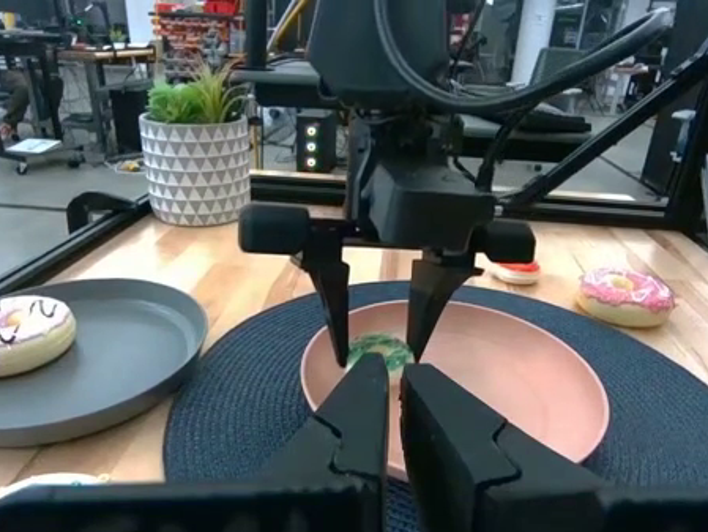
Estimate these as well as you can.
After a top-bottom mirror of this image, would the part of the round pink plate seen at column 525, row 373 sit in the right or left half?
Right.

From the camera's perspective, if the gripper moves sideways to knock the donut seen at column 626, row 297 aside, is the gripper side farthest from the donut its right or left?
Left.

